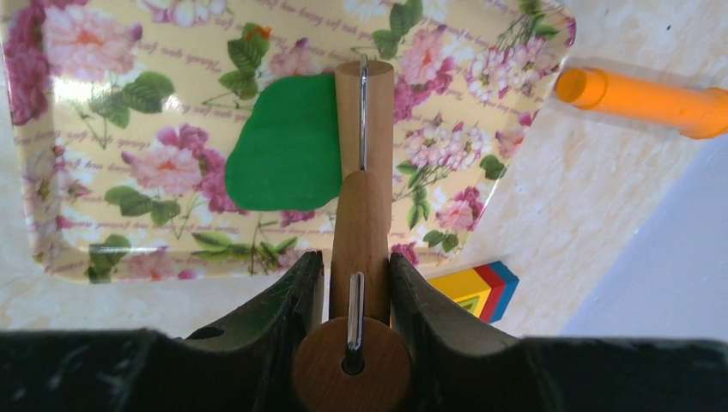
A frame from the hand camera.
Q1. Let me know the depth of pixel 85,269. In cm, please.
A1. 21.1 centimetres.

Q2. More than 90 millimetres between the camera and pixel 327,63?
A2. Yes.

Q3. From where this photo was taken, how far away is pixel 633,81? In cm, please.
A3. 29.4 centimetres.

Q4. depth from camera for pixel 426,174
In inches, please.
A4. 11.0 inches.

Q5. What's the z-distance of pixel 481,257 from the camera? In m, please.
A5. 0.386 metres.

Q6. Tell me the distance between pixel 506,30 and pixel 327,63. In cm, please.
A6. 12.3 centimetres.

